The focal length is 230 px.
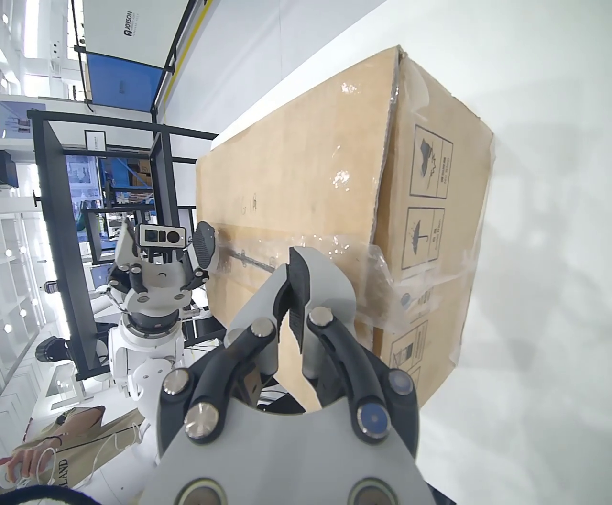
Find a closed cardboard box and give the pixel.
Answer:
[295, 192]

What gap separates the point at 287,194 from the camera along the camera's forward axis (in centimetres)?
17.8

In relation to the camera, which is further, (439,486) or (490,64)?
(439,486)

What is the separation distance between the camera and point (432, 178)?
12.9cm

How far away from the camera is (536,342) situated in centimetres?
18.9

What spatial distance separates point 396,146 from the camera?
0.11 m

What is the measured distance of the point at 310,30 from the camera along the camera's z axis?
3.561ft

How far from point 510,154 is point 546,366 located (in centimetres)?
18.7

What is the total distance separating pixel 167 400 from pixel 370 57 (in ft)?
0.53

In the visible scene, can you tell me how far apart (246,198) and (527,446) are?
1.209 ft

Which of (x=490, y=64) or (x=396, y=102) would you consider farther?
(x=490, y=64)

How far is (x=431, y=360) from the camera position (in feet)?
0.61

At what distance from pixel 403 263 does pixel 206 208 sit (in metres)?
0.29

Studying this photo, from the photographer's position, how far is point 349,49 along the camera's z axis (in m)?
0.29

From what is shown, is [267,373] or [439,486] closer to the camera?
[267,373]

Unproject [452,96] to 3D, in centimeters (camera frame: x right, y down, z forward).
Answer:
(9.0, -9.2, 12.8)

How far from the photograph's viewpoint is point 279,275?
0.11 metres

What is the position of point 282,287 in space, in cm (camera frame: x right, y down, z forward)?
(-0.8, 1.7, 10.6)
